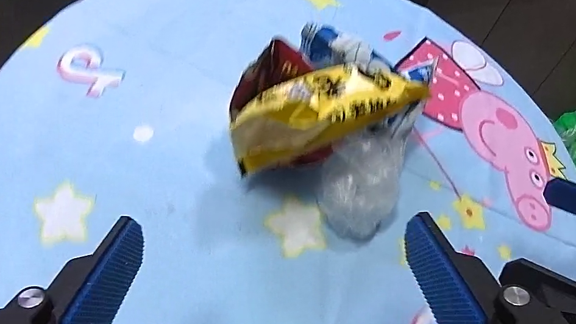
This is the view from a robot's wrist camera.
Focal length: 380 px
Input: For a two-finger grasp, how wide is the yellow wrapper at 309,111?
Output: Probably around 4.0 centimetres.
